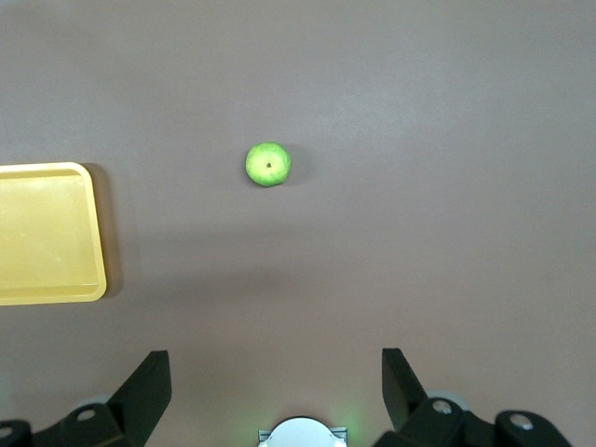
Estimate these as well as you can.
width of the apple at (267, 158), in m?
0.075m or so.
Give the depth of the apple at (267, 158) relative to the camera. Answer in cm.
Roughly 59.9cm.
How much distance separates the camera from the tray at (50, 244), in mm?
I'd estimate 696mm.
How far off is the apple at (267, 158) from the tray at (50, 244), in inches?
Looks like 18.4in.
